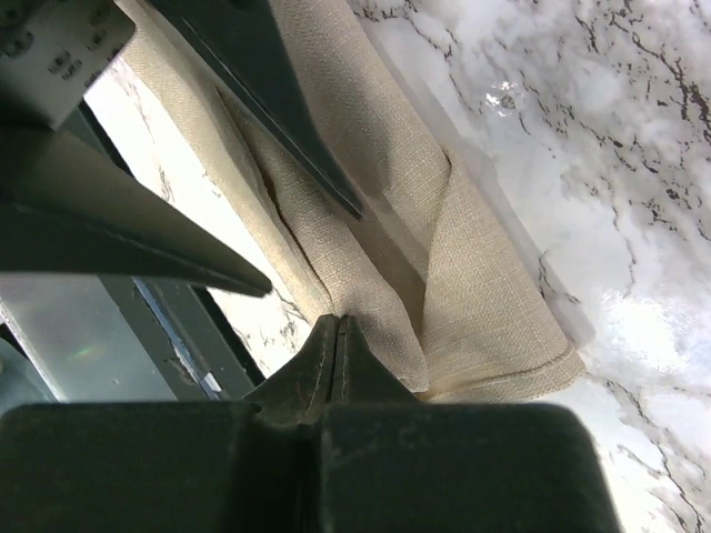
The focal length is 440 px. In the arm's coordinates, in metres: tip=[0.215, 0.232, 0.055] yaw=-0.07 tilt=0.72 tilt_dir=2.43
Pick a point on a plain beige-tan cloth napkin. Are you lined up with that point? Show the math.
Plain beige-tan cloth napkin: pixel (438, 288)
Going straight down, the gripper lands at: (403, 277)
Gap right in the image: about 0.025 m
Gap up in the image: about 0.012 m (as if seen from straight overhead; perspective puts the point's pixel below the landing spot)
Image right, in the arm's axes = (cos(yaw), sin(yaw)) = (cos(-0.07), sin(-0.07)) = (0.998, -0.070)
Image up, in the arm's axes = (-sin(yaw), cos(yaw)) = (0.070, 0.998)
Move = gap right * image right + gap up * image up = 0.025 * (0.998, -0.070) + 0.012 * (0.070, 0.998) = (0.026, 0.010) m
New position = tip + move = (0.215, 0.232) + (0.026, 0.010) = (0.241, 0.242) m
Length of the move = sqrt(0.026^2 + 0.010^2) = 0.028 m
Lined up (within 0.02 m)? 0.028 >= 0.02, so no
